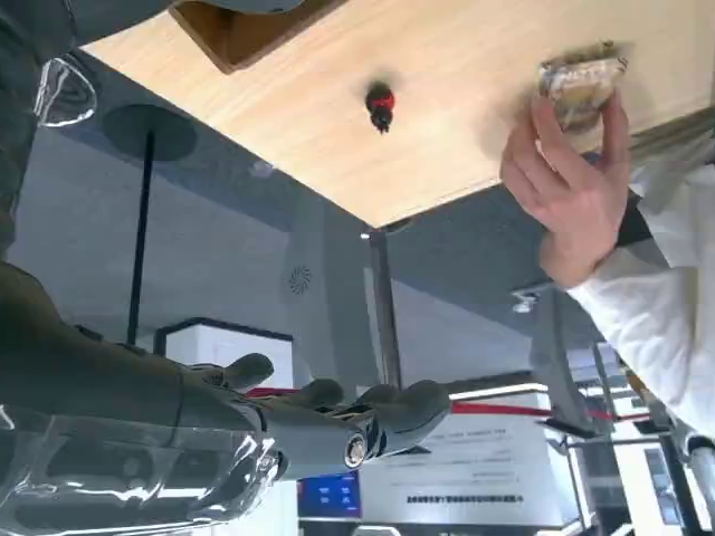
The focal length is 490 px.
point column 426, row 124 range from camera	43.2 centimeters.
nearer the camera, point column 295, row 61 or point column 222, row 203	Point column 295, row 61.
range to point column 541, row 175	42.4 centimeters.
